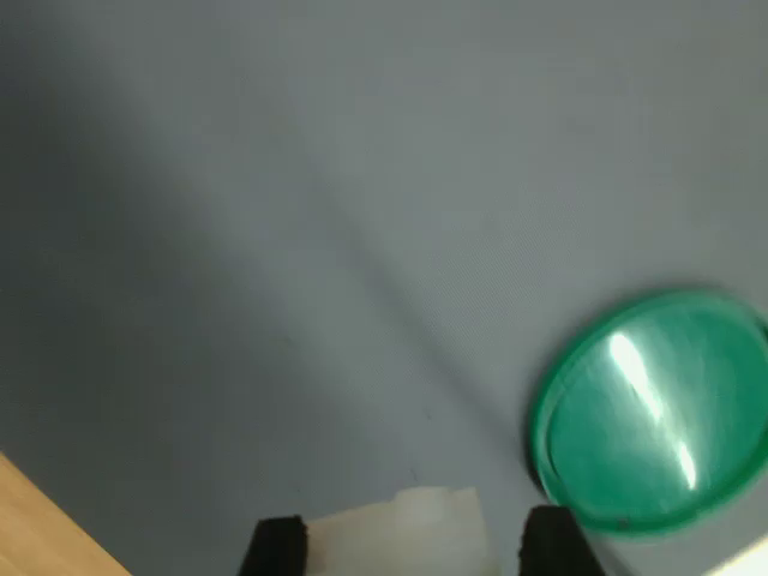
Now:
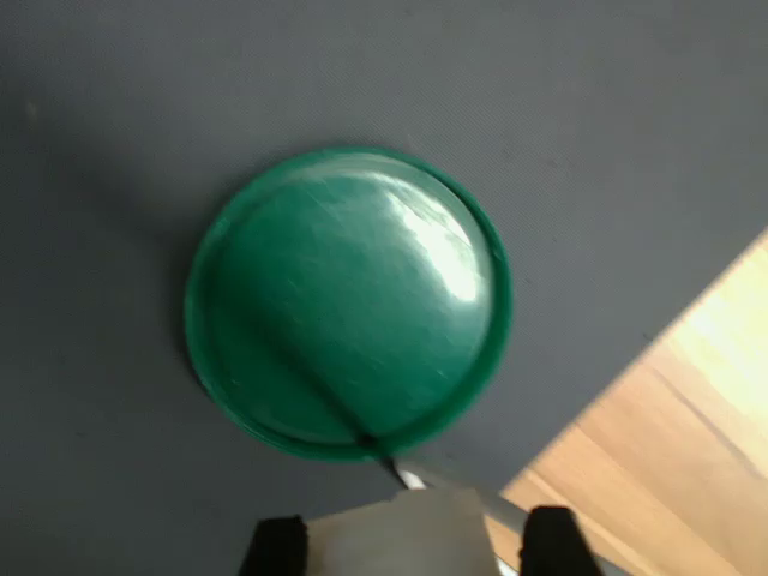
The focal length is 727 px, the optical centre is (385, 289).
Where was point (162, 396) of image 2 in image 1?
[489, 456]
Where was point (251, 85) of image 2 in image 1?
[656, 223]
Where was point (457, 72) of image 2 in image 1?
out of view
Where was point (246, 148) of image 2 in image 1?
[633, 270]
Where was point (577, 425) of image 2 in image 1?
out of view
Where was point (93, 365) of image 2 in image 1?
[448, 419]
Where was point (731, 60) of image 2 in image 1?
out of view
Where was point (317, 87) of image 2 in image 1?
[702, 234]
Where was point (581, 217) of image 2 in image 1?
out of view
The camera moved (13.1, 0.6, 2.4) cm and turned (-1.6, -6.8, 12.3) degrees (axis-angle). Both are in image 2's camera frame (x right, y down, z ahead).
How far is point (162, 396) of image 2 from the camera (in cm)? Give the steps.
Match in image 1: (489, 456)
Lens distortion: small
Without the rotation = (489, 456) rotated by (1.6, 6.8, -12.3) degrees = (610, 403)
Shift in x = 610 - 162 = 448 px
Pixels from centre = 610 - 385 = 225 px
Depth = (focal length × move right - pixels from centre × move ahead) / shift = (727 × 13.1 - 225 × 2.4) / 448 = (9523.7 - 540) / 448 = 8983.7 / 448 = 20.1 cm
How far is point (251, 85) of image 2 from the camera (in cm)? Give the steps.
Match in image 1: (656, 223)
Lens distortion: small
Without the rotation = (656, 223) rotated by (1.6, 6.8, -12.3) degrees = (736, 130)
Shift in x = 736 - 251 = 485 px
Pixels from centre = 736 - 385 = 351 px
Depth = (focal length × move right - pixels from centre × move ahead) / shift = (727 × 13.1 - 351 × 2.4) / 485 = (9523.7 - 842.4) / 485 = 8681.3 / 485 = 17.9 cm
